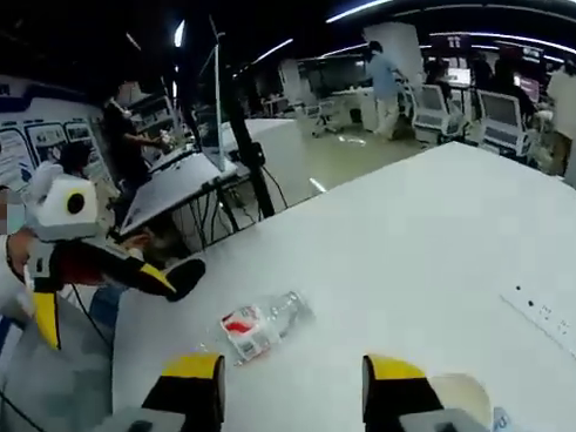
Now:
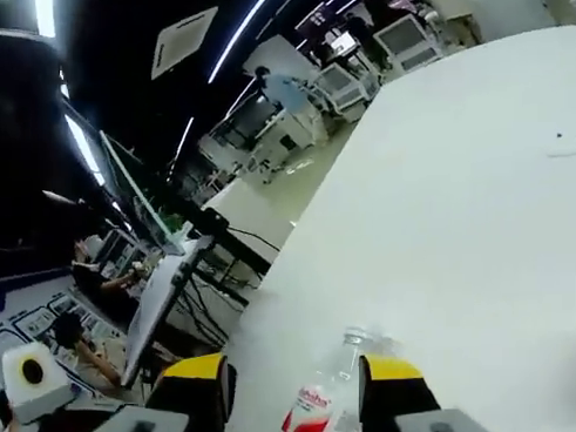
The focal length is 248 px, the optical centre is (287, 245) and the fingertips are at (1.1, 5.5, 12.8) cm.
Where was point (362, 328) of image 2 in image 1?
[301, 292]
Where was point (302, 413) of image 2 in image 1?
[239, 316]
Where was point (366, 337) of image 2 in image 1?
[299, 299]
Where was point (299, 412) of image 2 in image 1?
[238, 315]
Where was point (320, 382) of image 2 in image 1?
[259, 307]
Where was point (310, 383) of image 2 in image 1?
[254, 303]
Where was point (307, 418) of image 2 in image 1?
[241, 320]
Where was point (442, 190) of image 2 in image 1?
[420, 253]
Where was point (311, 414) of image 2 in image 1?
[244, 319]
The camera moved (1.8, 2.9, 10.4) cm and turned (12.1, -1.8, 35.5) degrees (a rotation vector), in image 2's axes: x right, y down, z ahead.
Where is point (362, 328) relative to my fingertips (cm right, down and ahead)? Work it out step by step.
In image 1: (301, 292)
Lens distortion: small
Corrected for the turn = (301, 292) rotated by (-12.1, 1.8, -35.5) degrees = (352, 325)
Disparity in x = 352 − 362 = -10 px
Pixels from centre = 352 − 287 = 65 px
Depth = (focal length × move right − pixels from centre × move ahead) / disparity = (248 × 1.8 − 65 × 10.4) / (-10) = (446.4 − 676) / (-10) = -229.6 / (-10) = 23.0 cm
Right of the camera ≈ 7.5 cm
Down from the camera ≈ 8.3 cm
Offset = (right, down, depth) − fingertips = (7.5, 8.3, 23.0) − (1.1, 5.5, 12.8) = (6.4, 2.8, 10.2) cm
Between the fingers? no
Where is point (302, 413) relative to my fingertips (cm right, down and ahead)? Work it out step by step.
In image 1: (239, 316)
Lens distortion: too large to triangulate
Estimated depth ≈ 15.0 cm
Right of the camera ≈ 1.0 cm
Down from the camera ≈ 12.3 cm
Offset = (right, down, depth) − fingertips = (1.0, 12.3, 15.0) − (1.1, 5.5, 12.8) = (-0.1, 6.8, 2.2) cm
Between the fingers? no
